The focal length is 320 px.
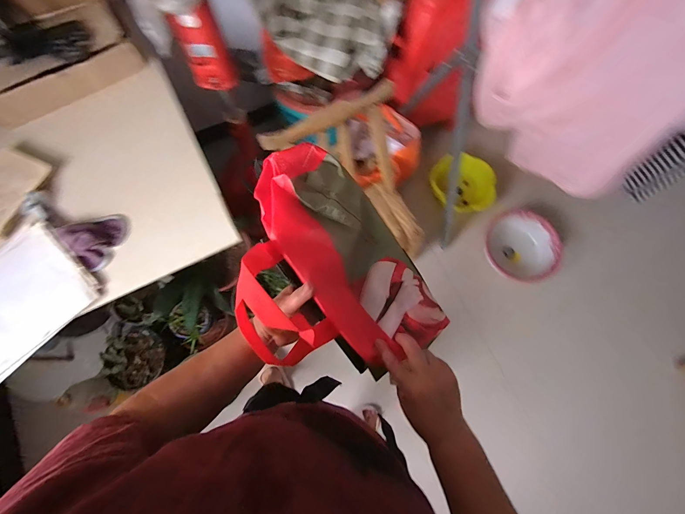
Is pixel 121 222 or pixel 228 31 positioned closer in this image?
pixel 121 222

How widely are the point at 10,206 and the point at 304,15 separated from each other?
0.886 m

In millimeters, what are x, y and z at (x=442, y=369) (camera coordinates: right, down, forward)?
(117, 132, 376)

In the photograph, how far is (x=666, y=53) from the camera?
337 mm

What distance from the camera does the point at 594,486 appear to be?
159.5cm

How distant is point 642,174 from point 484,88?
50.3cm

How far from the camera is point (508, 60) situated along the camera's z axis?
0.537 m

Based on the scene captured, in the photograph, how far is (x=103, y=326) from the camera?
1182 millimetres

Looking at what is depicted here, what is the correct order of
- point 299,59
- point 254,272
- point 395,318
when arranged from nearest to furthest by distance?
point 254,272, point 395,318, point 299,59

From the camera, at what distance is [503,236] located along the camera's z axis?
136.7 centimetres

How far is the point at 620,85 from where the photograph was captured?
38.6 cm

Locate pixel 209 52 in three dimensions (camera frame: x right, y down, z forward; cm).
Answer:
(-30.0, -46.1, 72.1)

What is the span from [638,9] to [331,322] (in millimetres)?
494

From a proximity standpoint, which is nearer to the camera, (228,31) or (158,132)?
(158,132)

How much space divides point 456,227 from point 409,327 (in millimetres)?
1000

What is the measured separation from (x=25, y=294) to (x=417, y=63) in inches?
49.01

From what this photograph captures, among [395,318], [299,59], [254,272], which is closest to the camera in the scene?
[254,272]

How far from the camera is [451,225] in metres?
1.347

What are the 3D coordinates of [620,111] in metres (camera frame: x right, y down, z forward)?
(0.339, -0.178, 0.390)

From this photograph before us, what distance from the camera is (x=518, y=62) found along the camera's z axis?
51.8cm

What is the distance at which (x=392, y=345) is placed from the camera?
1.375ft

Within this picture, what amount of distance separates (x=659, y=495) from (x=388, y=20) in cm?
212.1
